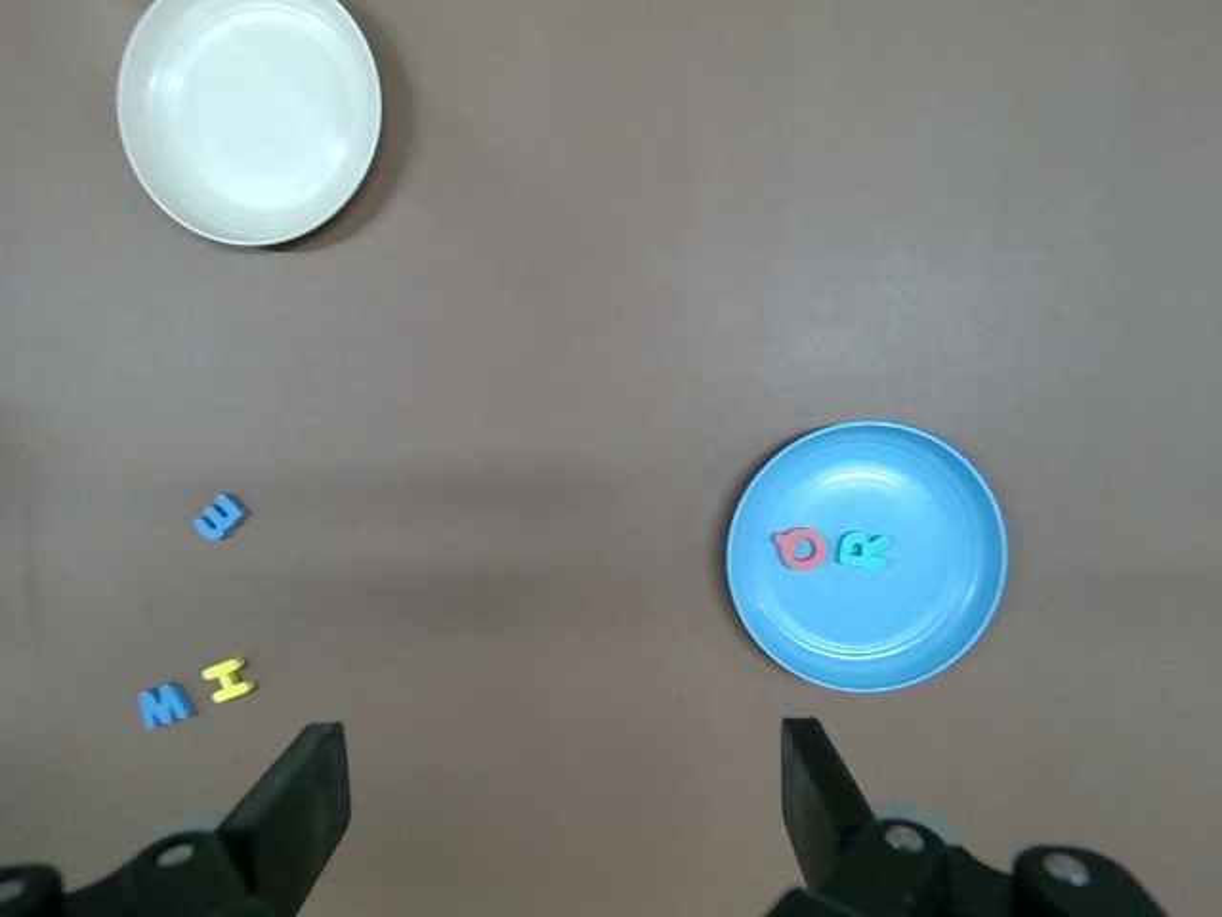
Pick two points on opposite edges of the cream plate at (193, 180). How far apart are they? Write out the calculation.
Real size ≈ 19.8 cm
Edges: (119, 124), (380, 124)
Apparent size = 380 - 119 = 261 px
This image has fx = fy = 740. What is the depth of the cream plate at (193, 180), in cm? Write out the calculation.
Distance from the camera = focal length · real size / apparent size = 740 · 19.8 / 261 = 56.1 cm
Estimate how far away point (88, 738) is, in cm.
61.4
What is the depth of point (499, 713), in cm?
58.5
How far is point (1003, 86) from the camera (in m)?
0.517
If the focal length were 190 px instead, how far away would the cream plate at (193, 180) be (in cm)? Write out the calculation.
Distance from the camera = focal length · real size / apparent size = 190 · 19.8 / 261 = 14.4 cm
